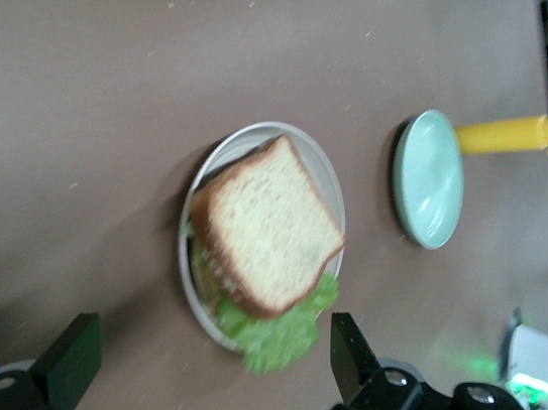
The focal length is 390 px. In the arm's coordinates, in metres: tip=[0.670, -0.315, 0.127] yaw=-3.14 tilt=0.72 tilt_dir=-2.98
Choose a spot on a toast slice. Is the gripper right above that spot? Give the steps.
Toast slice: at (268, 232)
Spot straight below the gripper: (97, 268)
Error right in the picture: about 0.112 m
Error up in the picture: about 0.019 m
Picture right, in the arm's axes = (cos(yaw), sin(yaw)) = (cos(-3.14), sin(-3.14)) = (-1.000, -0.002)
Picture up, in the arm's axes = (-sin(yaw), cos(yaw)) = (0.002, -1.000)
Move = error right * picture right + error up * picture up = 0.112 * (-1.000, -0.002) + 0.019 * (0.002, -1.000) = (-0.112, -0.019) m
New position = tip + move = (0.670, -0.315) + (-0.112, -0.019) = (0.558, -0.334) m
Length of the move = sqrt((-0.112)^2 + (-0.019)^2) = 0.114 m
Lined up (within 0.02 m)? 0.114 >= 0.02, so no
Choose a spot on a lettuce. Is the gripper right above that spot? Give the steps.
Lettuce: at (272, 345)
Spot straight below the gripper: (97, 268)
Error right in the picture: about 0.123 m
Error up in the picture: about -0.073 m
Picture right, in the arm's axes = (cos(yaw), sin(yaw)) = (cos(-3.14), sin(-3.14)) = (-1.000, -0.002)
Picture up, in the arm's axes = (-sin(yaw), cos(yaw)) = (0.002, -1.000)
Move = error right * picture right + error up * picture up = 0.123 * (-1.000, -0.002) + (-0.073) * (0.002, -1.000) = (-0.123, 0.073) m
New position = tip + move = (0.670, -0.315) + (-0.123, 0.073) = (0.547, -0.242) m
Length of the move = sqrt((-0.123)^2 + 0.073^2) = 0.143 m
Lined up (within 0.02 m)? 0.143 >= 0.02, so no
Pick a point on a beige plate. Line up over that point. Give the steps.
Beige plate: at (250, 136)
Spot straight below the gripper: (97, 268)
Error right in the picture: about 0.137 m
Error up in the picture: about 0.099 m
Picture right, in the arm's axes = (cos(yaw), sin(yaw)) = (cos(-3.14), sin(-3.14)) = (-1.000, -0.002)
Picture up, in the arm's axes = (-sin(yaw), cos(yaw)) = (0.002, -1.000)
Move = error right * picture right + error up * picture up = 0.137 * (-1.000, -0.002) + 0.099 * (0.002, -1.000) = (-0.137, -0.099) m
New position = tip + move = (0.670, -0.315) + (-0.137, -0.099) = (0.533, -0.414) m
Length of the move = sqrt((-0.137)^2 + (-0.099)^2) = 0.169 m
Lined up before the move (within 0.02 m)? 0.169 >= 0.02, so no
